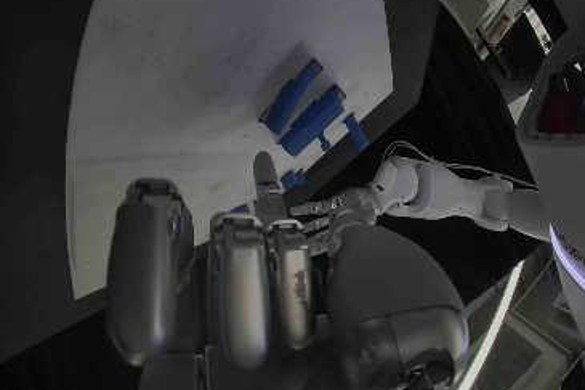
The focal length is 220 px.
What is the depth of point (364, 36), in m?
0.174
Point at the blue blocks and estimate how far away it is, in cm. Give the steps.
Pixel: (306, 116)
Edge pixels: (285, 150), (341, 94)
Apparent size = sqrt((341 - 285)^2 + (150 - 94)^2) = 79 px
Actual size ≈ 6.5 cm
Distance from the camera = focal length * actual size / apparent size = 220 * 6.5 / 79 = 18.1 cm
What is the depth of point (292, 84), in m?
0.148
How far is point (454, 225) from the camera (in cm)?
121.2
